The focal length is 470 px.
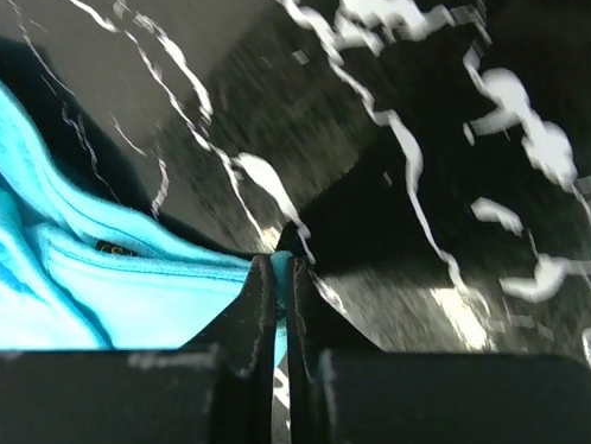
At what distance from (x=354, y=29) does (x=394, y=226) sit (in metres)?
0.053

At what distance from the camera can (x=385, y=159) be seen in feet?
0.401

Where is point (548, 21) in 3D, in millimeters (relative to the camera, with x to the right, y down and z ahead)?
(51, -40, 93)

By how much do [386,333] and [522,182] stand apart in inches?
2.55

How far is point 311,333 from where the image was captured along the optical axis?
0.087 m

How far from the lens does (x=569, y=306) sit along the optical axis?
0.390ft

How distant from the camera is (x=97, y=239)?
0.592 feet

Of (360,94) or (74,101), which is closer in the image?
(360,94)

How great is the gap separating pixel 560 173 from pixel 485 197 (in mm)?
17

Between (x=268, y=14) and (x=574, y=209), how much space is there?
0.088 metres

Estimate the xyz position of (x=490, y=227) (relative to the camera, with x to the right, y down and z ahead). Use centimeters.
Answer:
(4.9, 0.1, 11.8)

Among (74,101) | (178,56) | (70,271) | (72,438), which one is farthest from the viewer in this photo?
(70,271)

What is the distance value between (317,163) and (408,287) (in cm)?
4.5

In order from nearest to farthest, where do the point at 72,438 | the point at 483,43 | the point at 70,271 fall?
1. the point at 72,438
2. the point at 483,43
3. the point at 70,271

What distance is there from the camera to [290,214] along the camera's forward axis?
0.144m

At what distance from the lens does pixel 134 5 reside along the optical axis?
13.4cm

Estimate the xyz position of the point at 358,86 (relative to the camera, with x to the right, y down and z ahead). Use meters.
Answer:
(0.016, -0.034, 0.116)

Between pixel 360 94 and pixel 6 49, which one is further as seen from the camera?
pixel 6 49

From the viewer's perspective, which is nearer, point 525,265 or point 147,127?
point 525,265

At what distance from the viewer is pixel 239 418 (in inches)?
1.96

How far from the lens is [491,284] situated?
0.125 m

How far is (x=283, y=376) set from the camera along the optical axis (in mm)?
85

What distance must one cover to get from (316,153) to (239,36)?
3.8 centimetres
